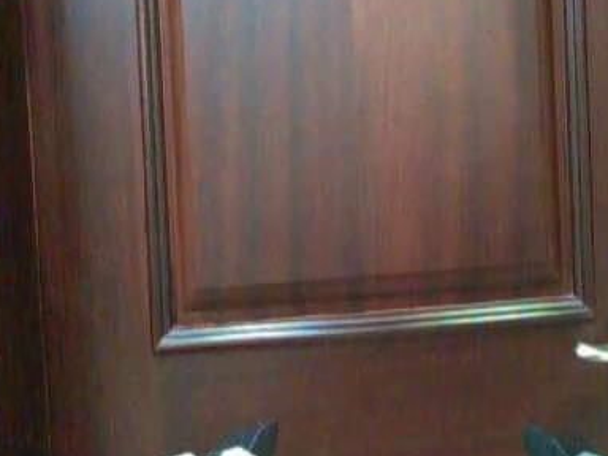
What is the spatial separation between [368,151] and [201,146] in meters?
0.168

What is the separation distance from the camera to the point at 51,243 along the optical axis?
564 mm

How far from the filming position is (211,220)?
541 mm

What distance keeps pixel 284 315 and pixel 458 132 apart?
221mm

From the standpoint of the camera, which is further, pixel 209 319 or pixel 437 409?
pixel 209 319

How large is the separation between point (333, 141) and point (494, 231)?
0.571 ft

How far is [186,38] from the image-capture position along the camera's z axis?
55.2 centimetres

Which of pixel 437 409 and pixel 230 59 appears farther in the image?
pixel 230 59

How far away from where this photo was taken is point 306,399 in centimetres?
51.6

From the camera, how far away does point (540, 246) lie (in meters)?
0.480

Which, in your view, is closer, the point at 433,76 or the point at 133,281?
the point at 433,76

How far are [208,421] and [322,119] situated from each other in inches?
10.07

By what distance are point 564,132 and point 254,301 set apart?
333mm

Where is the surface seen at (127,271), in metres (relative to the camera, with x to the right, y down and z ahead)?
(-0.176, 0.034, 0.552)

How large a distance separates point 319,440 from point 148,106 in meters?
0.307

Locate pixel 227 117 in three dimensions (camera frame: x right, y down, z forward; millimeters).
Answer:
(-75, -83, 542)

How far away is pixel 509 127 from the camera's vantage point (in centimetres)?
49.0

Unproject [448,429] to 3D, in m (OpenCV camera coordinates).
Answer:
(0.143, 0.149, 0.489)

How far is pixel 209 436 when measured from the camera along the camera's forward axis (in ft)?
1.742

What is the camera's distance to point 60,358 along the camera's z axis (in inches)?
21.99

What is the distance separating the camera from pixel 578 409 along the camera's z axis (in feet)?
1.530
